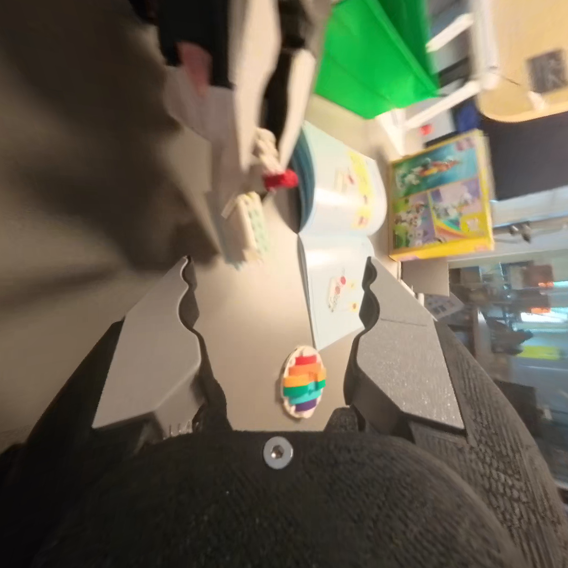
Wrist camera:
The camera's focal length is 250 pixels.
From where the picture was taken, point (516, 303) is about 4.987 m away.
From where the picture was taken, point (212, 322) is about 0.179 m away.
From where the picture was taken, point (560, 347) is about 4.601 m away.
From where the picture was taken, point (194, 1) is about 0.104 m away.
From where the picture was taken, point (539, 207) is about 3.840 m away.
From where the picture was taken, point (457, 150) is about 0.412 m away.
